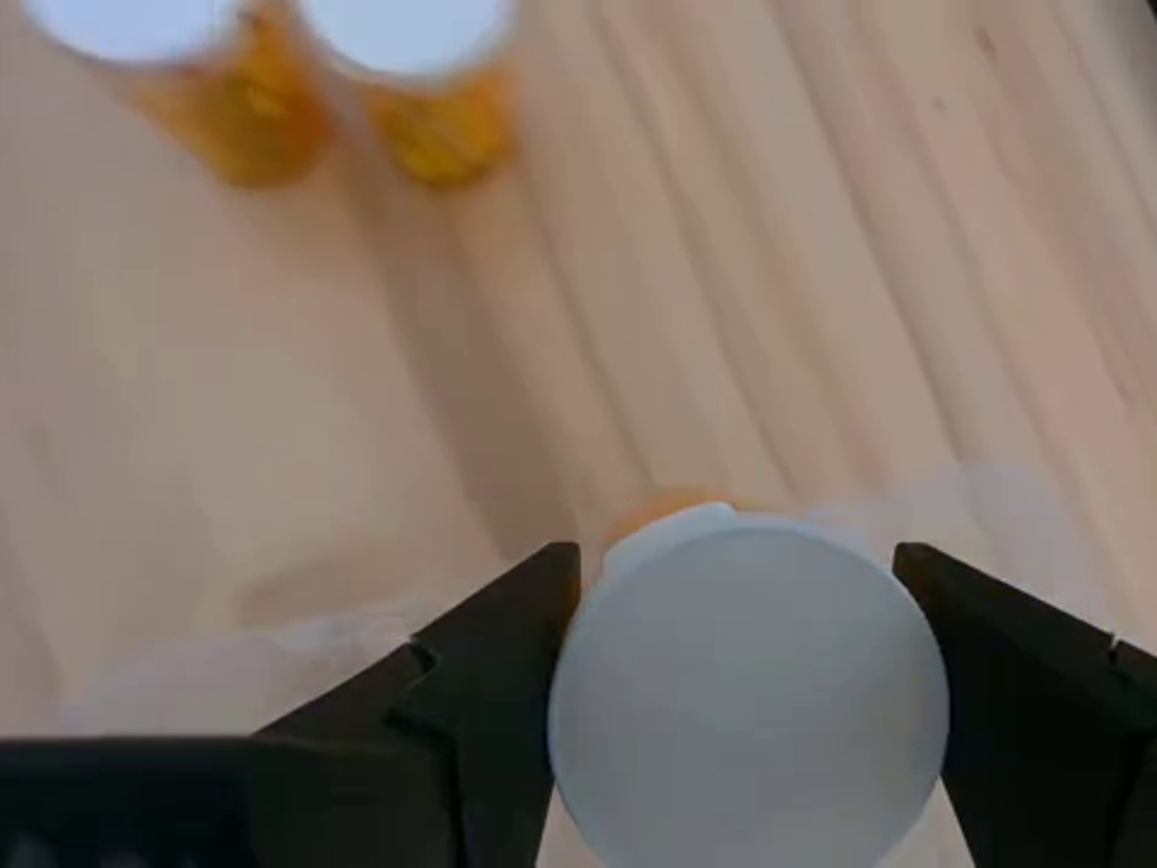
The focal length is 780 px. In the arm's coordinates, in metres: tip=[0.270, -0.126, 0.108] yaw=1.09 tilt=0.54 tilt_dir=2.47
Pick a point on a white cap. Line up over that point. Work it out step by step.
White cap: pixel (748, 664)
Where the gripper would land: (750, 570)
Error right in the picture ≈ -0.006 m
Error up in the picture ≈ -0.010 m
Picture right, in the arm's axes = (cos(yaw), sin(yaw)) = (cos(1.09), sin(1.09)) = (0.462, 0.887)
Picture up, in the arm's axes = (-sin(yaw), cos(yaw)) = (-0.887, 0.462)
Move = error right · picture right + error up · picture up = -0.006 · (0.462, 0.887) + (-0.010) · (-0.887, 0.462) = (0.006, -0.010) m
Target = tip + move = (0.270, -0.126) + (0.006, -0.010) = (0.276, -0.136) m
Length of the move = √(0.006² + (-0.010)²) = 0.012 m
Lined up to begin with (within 0.02 m)? 0.012 < 0.02, so yes
